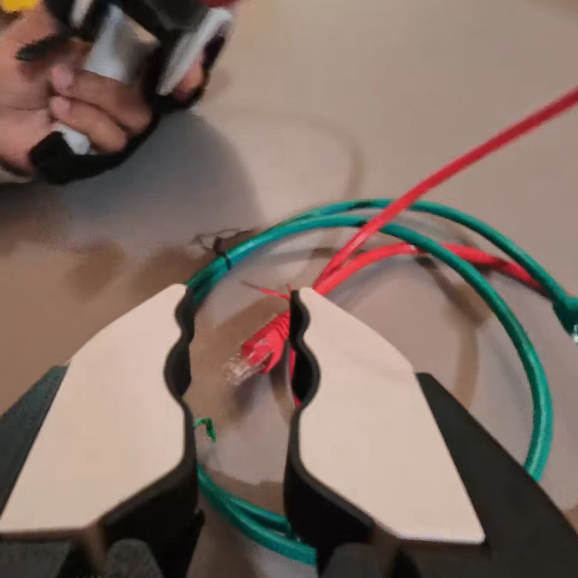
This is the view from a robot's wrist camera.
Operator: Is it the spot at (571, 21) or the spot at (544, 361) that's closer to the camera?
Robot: The spot at (544, 361)
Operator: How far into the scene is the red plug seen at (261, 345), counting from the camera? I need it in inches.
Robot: ~7.5 inches
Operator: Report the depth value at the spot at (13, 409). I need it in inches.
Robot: ~3.0 inches
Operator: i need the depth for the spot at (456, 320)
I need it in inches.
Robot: ~8.6 inches
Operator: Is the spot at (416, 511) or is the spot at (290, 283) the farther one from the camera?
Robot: The spot at (290, 283)
